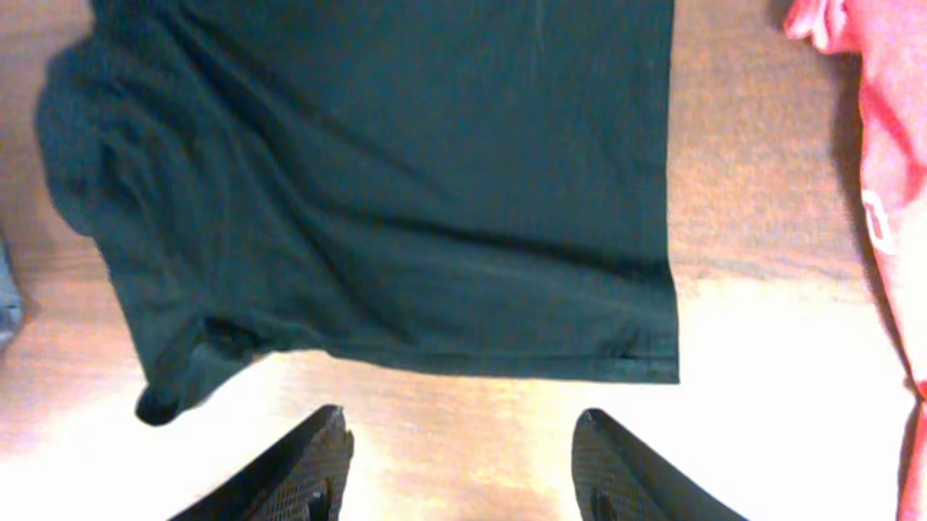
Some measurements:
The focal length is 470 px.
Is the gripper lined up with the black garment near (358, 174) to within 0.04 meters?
No
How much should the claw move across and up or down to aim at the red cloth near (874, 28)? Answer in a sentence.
Lining the jaws up with the red cloth near (874, 28) requires a translation of 0.262 meters to the right and 0.082 meters up.
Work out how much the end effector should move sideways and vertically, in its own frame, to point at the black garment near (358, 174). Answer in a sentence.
The sideways and vertical offset from the gripper's axis to the black garment near (358, 174) is 0.092 meters to the left and 0.034 meters down.
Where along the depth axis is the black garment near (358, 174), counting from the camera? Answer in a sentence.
Measured from the camera, the black garment near (358, 174) is 0.418 meters away.
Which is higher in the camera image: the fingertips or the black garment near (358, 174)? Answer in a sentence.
In the camera image, the black garment near (358, 174) appears higher than the fingertips.
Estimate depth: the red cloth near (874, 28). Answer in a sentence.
The image puts the red cloth near (874, 28) at a depth of 0.297 meters.
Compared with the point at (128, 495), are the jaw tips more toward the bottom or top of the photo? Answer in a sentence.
The jaw tips are closer to the top edge than the point at (128, 495).
